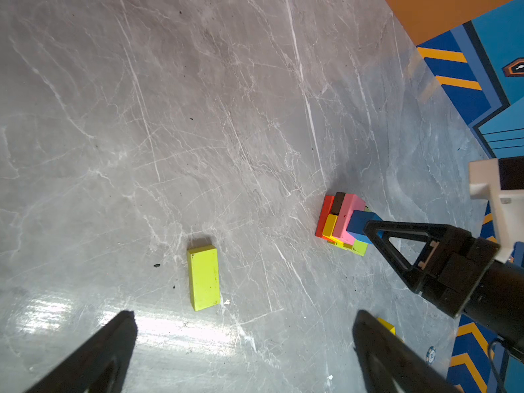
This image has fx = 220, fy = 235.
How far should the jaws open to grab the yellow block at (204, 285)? 3.1 cm.
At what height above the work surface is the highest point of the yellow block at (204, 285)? 1.5 cm.
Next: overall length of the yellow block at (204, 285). 6.4 cm.
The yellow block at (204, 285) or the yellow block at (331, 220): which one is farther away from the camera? The yellow block at (331, 220).
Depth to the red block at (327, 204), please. 33.1 cm.
